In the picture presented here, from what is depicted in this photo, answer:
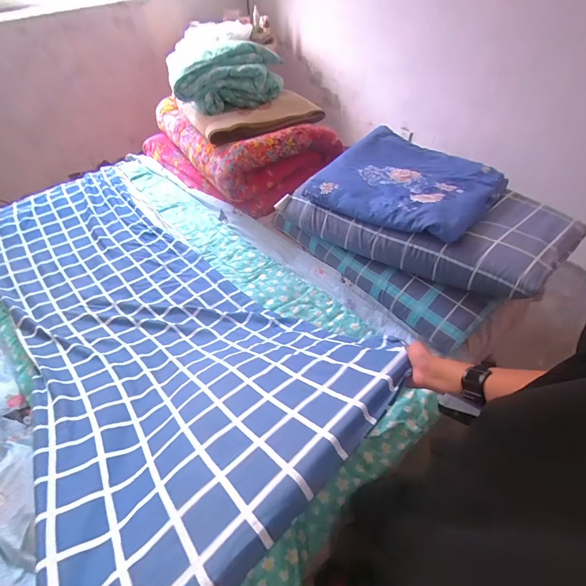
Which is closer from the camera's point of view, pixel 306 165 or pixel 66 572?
pixel 66 572

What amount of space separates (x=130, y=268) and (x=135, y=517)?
96.9cm

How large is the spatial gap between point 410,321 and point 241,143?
93.0cm

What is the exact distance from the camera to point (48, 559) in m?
0.43

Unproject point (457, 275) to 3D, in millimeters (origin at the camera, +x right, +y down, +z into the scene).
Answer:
(470, -48, 944)

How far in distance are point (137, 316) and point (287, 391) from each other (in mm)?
679

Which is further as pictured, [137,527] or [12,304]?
[12,304]

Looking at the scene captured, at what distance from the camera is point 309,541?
0.75 metres

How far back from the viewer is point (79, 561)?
436 mm

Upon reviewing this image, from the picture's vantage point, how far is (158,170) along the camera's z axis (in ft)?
5.42

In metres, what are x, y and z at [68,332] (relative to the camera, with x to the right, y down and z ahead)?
(-0.689, 0.122, 1.016)

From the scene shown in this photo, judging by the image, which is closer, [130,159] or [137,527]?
[137,527]

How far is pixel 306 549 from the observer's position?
0.74 m

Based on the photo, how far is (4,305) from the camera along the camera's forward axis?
109.3 cm

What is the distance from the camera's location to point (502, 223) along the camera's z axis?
1.01 metres

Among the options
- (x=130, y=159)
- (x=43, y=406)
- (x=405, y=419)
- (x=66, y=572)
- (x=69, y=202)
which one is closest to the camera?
(x=66, y=572)

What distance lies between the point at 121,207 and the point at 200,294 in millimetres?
651

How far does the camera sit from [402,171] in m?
1.17

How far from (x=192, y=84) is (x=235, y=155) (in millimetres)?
360

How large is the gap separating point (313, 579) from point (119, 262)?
1.26 metres

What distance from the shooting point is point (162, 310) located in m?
1.12

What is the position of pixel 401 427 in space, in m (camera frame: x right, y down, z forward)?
(0.288, 0.358, 0.881)

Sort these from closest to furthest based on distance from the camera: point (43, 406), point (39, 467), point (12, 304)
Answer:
1. point (39, 467)
2. point (43, 406)
3. point (12, 304)
